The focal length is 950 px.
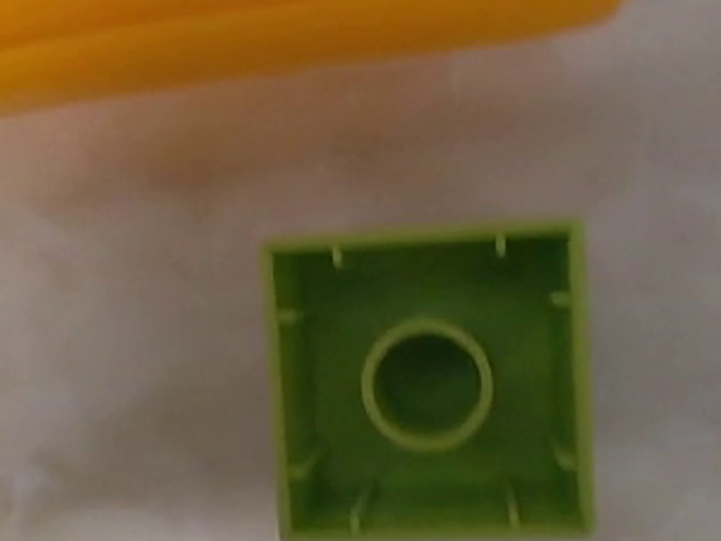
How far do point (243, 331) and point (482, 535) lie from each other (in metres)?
0.040

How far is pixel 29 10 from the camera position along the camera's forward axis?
8.3cm

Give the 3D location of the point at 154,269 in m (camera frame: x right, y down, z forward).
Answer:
(-0.026, 0.000, 0.120)

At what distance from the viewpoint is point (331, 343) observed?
0.379 feet

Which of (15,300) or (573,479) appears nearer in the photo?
(573,479)

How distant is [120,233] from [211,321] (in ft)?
0.053

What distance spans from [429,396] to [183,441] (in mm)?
32

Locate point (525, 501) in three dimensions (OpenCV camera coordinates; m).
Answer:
(0.019, 0.026, 0.105)

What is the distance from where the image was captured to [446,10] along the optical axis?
0.085 metres

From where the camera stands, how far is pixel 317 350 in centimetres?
11.5

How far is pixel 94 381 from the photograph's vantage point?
121 millimetres

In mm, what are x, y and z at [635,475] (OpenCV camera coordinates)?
(34, 25, 114)

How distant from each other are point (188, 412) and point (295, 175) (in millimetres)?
33

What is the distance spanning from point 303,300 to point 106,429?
0.033 m

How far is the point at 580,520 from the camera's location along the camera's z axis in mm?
97

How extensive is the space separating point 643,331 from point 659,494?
20mm

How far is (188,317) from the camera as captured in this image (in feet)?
0.391

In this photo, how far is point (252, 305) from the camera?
11.8 cm

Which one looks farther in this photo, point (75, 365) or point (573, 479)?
point (75, 365)

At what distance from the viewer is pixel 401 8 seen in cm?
8.4
